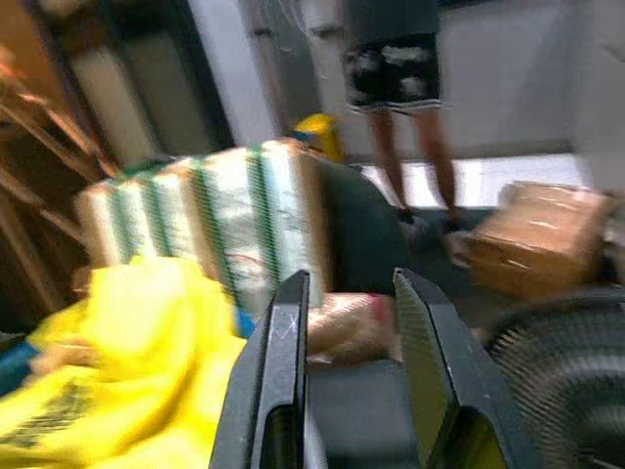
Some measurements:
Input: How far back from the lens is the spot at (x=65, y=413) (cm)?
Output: 28.3 cm
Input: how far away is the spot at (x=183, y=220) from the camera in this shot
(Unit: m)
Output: 0.371 m
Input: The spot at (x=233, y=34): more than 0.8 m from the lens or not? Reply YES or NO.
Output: YES
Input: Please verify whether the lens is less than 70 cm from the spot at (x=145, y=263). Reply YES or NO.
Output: YES
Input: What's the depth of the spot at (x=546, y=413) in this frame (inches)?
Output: 15.8 in
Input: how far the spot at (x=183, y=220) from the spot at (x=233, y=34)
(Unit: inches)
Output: 31.3 in
